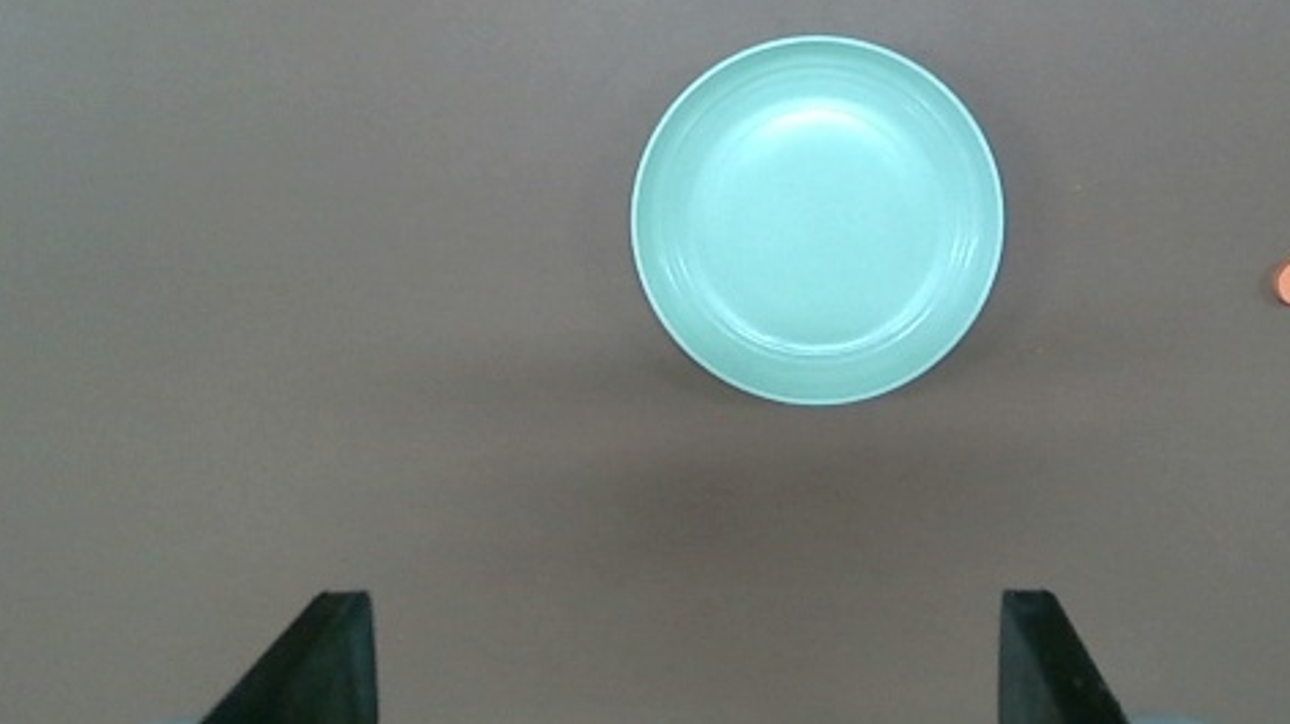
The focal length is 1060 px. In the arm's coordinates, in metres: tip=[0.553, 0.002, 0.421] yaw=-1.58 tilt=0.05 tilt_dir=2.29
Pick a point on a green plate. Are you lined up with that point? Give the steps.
Green plate: pixel (818, 200)
Where the gripper would land: (769, 234)
Offset right in the image ≈ 0.027 m
Offset up in the image ≈ 0.017 m
Image right, in the arm's axes = (cos(yaw), sin(yaw)) = (cos(-1.58), sin(-1.58)) = (-0.009, -1.000)
Image up, in the arm's axes = (-sin(yaw), cos(yaw)) = (1.000, -0.009)
Move = offset right × image right + offset up × image up = 0.027 × (-0.009, -1.000) + 0.017 × (1.000, -0.009) = (0.017, -0.027) m
New position = tip + move = (0.553, 0.002) + (0.017, -0.027) = (0.570, -0.025) m
Length of the move = √(0.017² + (-0.027)²) = 0.032 m
Lined up (within 0.02 m)? 0.032 ≥ 0.02, so no
